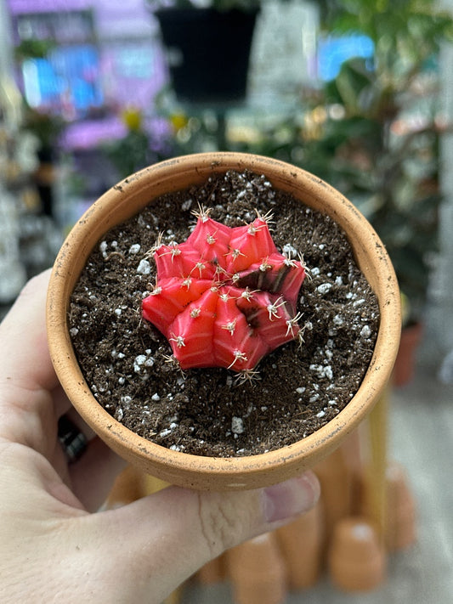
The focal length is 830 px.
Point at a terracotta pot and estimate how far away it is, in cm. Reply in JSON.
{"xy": [195, 464], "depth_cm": 20.3}
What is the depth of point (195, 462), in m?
0.203
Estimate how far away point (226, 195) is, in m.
0.235
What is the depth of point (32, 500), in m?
0.220
